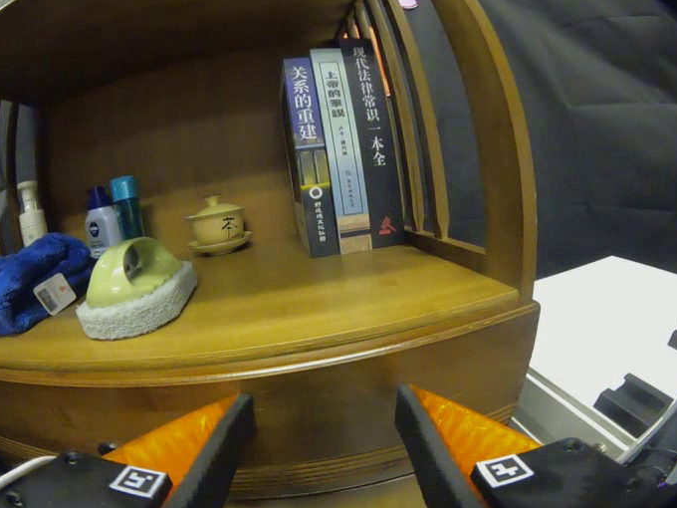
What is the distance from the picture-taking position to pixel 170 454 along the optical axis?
0.077m

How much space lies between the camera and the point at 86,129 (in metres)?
0.408

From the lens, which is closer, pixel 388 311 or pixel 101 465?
pixel 101 465

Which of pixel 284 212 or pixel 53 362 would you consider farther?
pixel 284 212

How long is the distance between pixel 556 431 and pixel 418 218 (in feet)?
0.968

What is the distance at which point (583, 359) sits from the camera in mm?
281

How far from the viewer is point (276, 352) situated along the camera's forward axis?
151mm

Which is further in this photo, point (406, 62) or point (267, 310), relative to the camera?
point (406, 62)

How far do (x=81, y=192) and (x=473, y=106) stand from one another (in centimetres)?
59.6

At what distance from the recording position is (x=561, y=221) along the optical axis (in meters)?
0.900

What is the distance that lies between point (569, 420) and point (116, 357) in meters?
0.370

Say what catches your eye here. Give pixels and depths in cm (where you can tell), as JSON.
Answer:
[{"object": "blue towel", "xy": [5, 289]}, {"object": "green brush", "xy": [137, 289], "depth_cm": 18.3}, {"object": "lidded cup", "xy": [217, 224], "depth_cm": 40.9}, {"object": "countertop", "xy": [309, 304], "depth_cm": 20.8}]

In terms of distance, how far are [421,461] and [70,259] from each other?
1.266 feet

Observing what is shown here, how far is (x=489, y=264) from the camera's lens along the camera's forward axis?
0.205 metres

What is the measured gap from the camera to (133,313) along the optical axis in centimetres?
17.3

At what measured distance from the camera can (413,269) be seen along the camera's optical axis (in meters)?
0.256

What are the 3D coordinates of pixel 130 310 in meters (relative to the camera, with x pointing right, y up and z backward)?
(-0.130, -0.040, -0.172)

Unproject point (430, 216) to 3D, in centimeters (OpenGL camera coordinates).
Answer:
(8.3, 3.9, -28.6)
